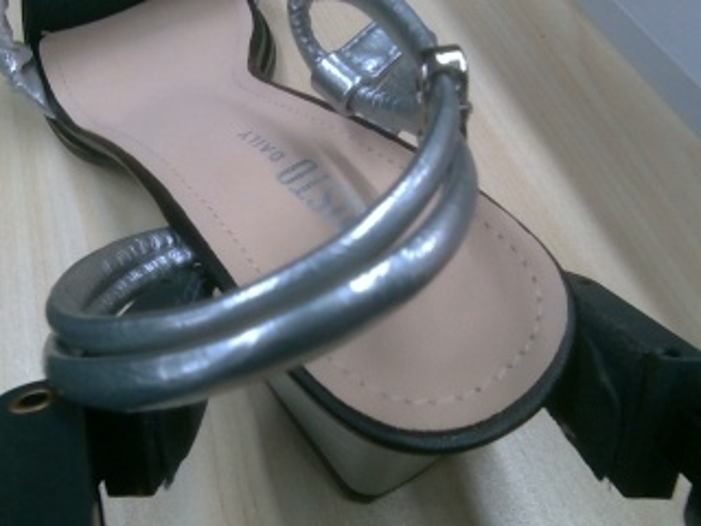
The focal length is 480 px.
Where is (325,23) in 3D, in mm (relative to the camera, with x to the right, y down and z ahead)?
(-11, -100, 198)

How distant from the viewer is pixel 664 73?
185 mm

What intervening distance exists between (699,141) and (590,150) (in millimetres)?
41

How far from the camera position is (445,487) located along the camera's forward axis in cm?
11.8

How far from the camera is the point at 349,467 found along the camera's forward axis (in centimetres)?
11.0

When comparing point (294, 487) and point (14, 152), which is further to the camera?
point (14, 152)

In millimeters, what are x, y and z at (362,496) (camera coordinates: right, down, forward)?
(3, 57, 115)

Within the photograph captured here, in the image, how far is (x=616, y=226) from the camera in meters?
0.157

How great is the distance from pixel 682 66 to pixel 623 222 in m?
0.072

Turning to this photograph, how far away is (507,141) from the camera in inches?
6.76

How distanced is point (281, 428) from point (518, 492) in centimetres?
6.0

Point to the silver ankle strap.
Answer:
[277, 318]

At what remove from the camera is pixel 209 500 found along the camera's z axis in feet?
0.369

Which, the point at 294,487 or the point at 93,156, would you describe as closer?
the point at 294,487

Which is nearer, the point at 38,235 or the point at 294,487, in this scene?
the point at 294,487

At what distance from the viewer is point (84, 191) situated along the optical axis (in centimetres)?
15.1

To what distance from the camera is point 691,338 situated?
140mm

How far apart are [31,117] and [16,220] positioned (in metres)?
0.045
